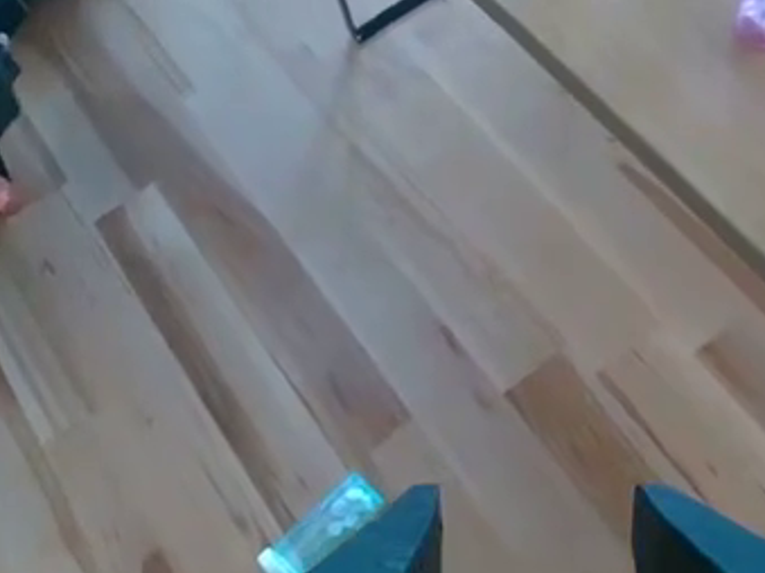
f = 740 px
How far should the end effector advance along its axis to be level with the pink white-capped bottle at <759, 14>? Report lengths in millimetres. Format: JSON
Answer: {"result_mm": 184}
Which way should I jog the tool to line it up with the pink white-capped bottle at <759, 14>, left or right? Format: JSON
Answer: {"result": "right"}
